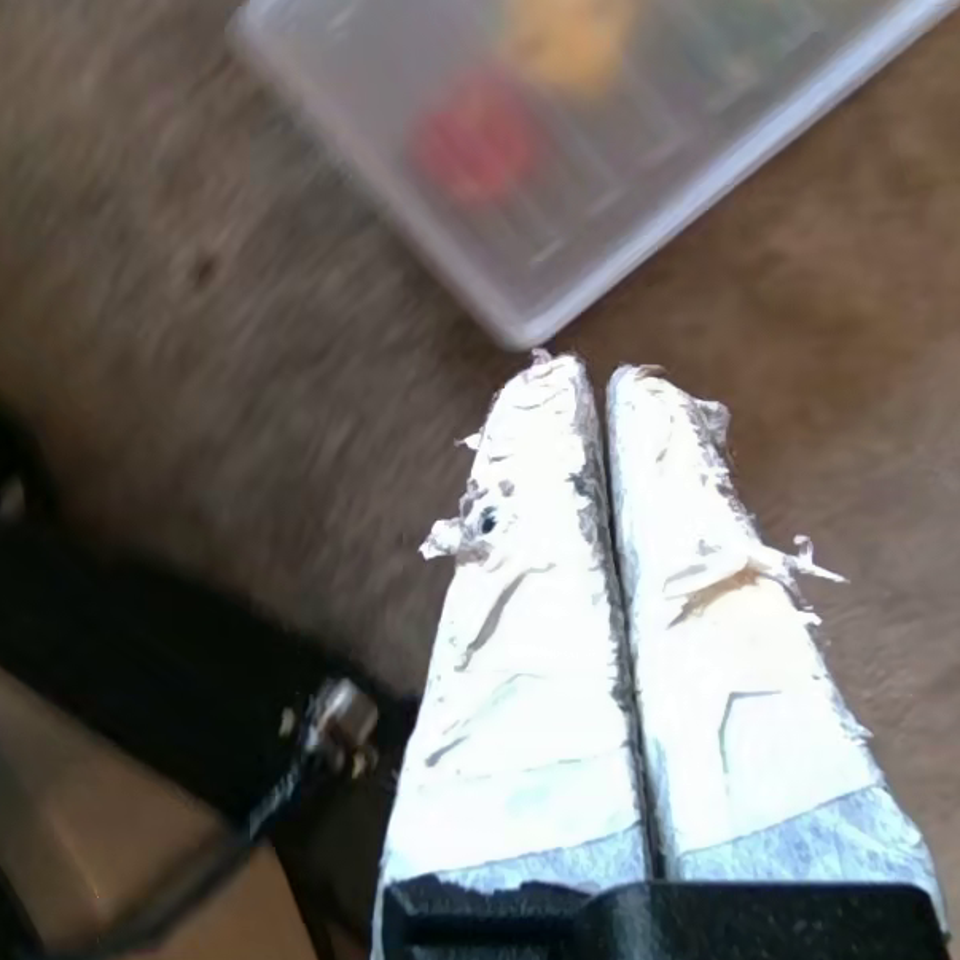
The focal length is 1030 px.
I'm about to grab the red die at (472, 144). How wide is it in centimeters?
5.2

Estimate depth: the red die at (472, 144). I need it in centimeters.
44.8

